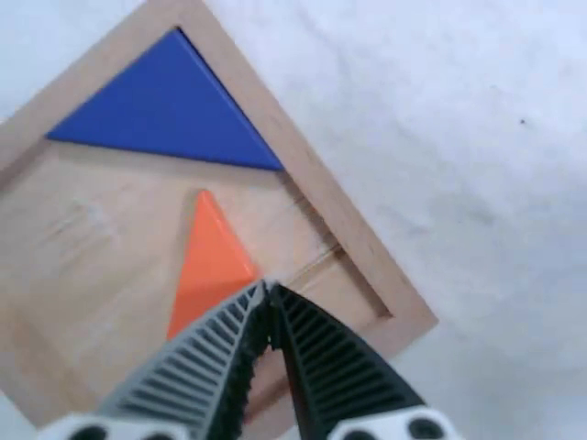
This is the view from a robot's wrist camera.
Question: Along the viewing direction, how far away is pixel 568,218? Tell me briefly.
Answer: 12.5 centimeters from the camera.

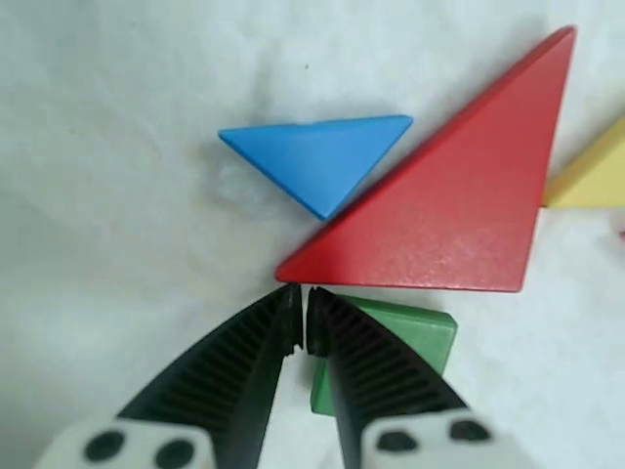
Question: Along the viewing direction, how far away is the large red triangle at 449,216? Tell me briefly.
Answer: 11.9 centimeters from the camera.

